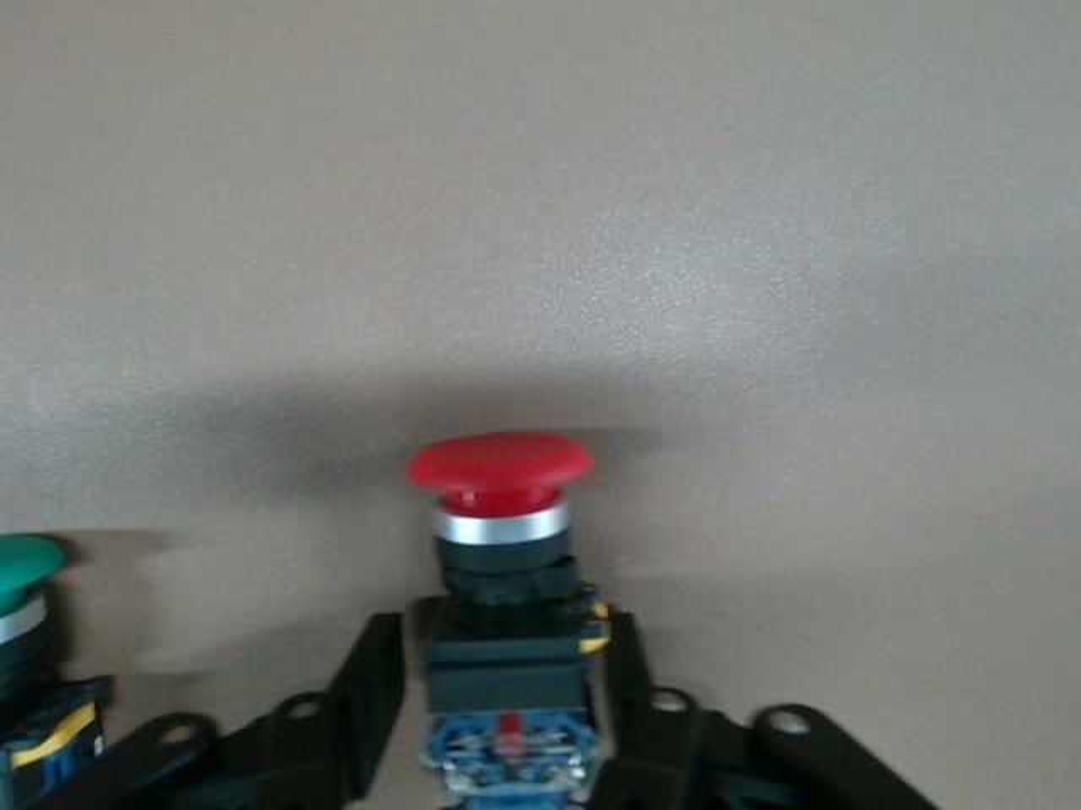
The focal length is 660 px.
### longest dimension the red button located at (490,473)
(Unit: cm)
3.8 cm

### What's the depth to the red button located at (490,473) in cm?
13.7 cm

